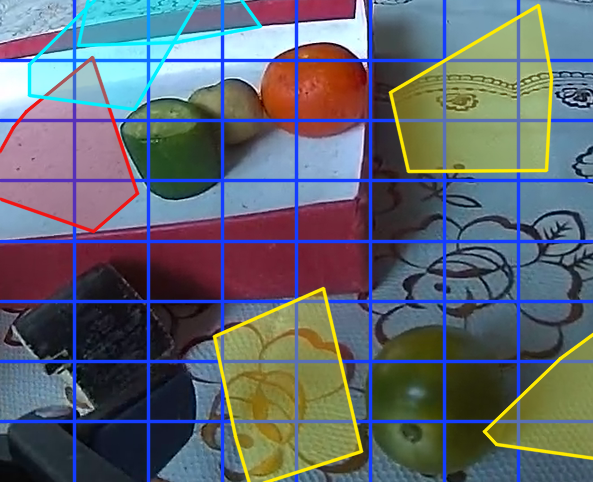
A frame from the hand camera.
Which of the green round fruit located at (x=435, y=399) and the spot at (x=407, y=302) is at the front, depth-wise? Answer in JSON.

{"answer": "green round fruit located at (x=435, y=399)"}

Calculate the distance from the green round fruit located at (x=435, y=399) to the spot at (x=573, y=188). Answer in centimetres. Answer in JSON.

{"answer_cm": 12.0}

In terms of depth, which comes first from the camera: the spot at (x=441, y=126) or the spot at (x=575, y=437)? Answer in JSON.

{"answer": "spot at (x=575, y=437)"}

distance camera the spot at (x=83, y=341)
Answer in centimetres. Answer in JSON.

{"answer_cm": 16.7}

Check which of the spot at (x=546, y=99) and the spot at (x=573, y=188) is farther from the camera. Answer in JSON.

{"answer": "spot at (x=546, y=99)"}

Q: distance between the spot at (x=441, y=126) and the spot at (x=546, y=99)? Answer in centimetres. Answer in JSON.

{"answer_cm": 5.1}

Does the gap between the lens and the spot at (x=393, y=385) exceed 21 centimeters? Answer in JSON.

{"answer": false}

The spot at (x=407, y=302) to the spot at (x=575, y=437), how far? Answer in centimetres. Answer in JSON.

{"answer_cm": 6.5}

